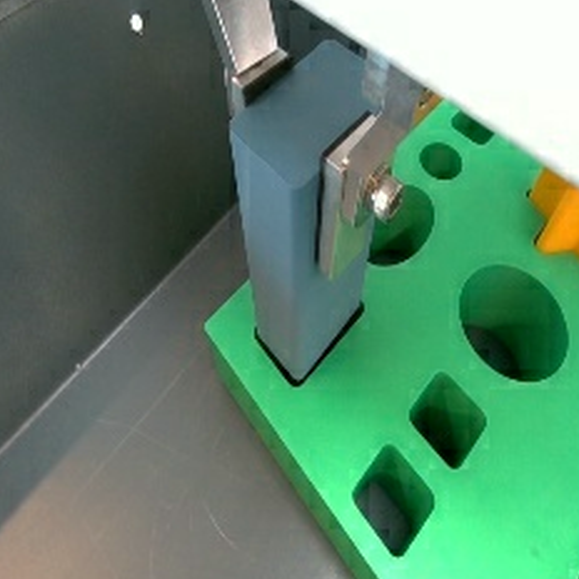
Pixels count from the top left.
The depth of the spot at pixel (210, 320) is 21.0 centimetres.
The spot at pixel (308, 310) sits 15.2 centimetres from the camera.
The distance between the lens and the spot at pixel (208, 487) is 22.1 centimetres.
